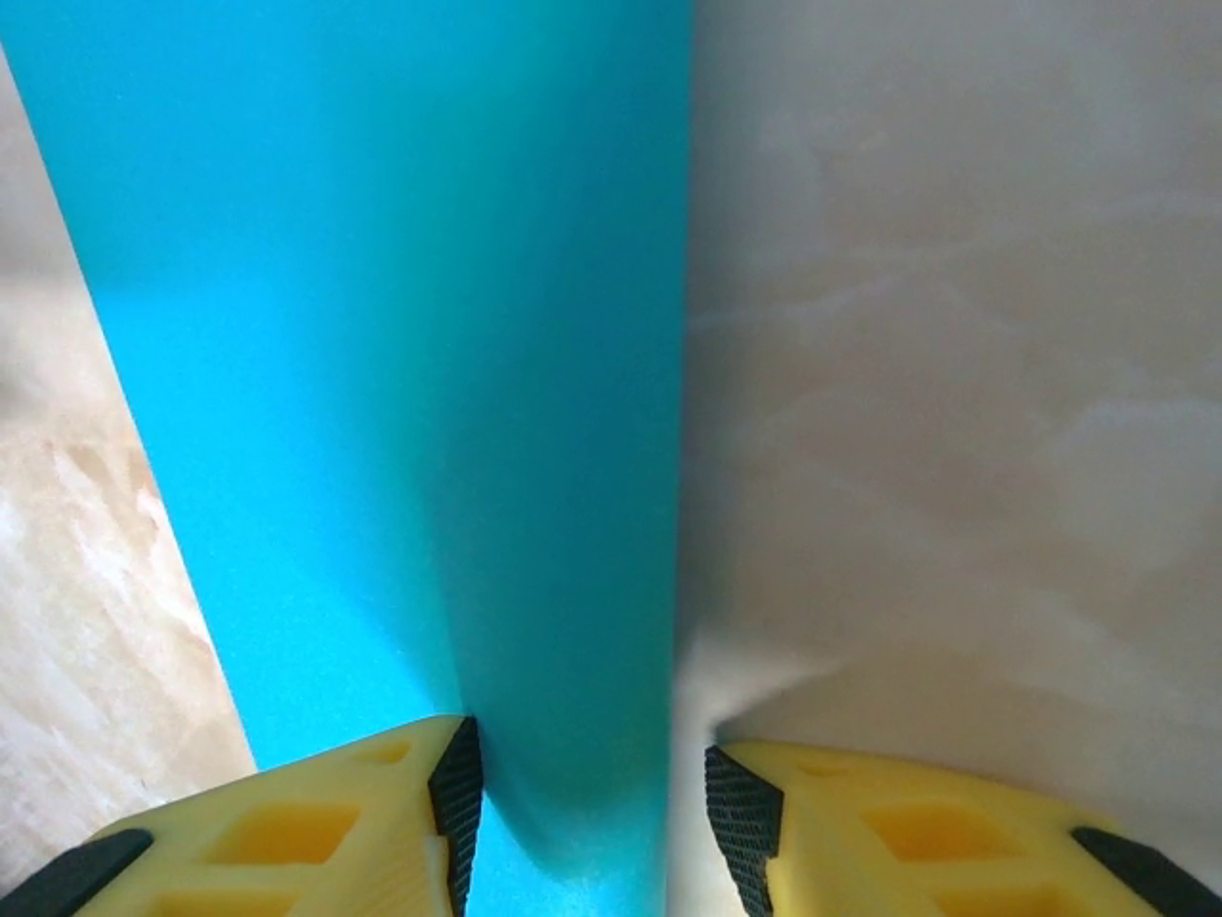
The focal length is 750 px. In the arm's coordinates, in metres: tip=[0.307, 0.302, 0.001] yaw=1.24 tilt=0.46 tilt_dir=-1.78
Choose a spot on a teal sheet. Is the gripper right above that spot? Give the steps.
Teal sheet: at (375, 230)
Going straight down, the gripper lands at: (616, 750)
Offset right in the picture ≈ -0.025 m
Offset up in the picture ≈ 0.061 m
Picture right, in the arm's axes = (cos(yaw), sin(yaw)) = (cos(1.24), sin(1.24)) = (0.325, 0.946)
Picture up, in the arm's axes = (-sin(yaw), cos(yaw)) = (-0.946, 0.325)
Move = offset right · picture right + offset up · picture up = -0.025 · (0.325, 0.946) + 0.061 · (-0.946, 0.325) = (-0.066, -0.004) m
New position = tip + move = (0.307, 0.302) + (-0.066, -0.004) = (0.241, 0.298) m
Length of the move = √((-0.066)² + (-0.004)²) = 0.066 m
Lined up (within 0.02 m)? 0.066 ≥ 0.02, so no
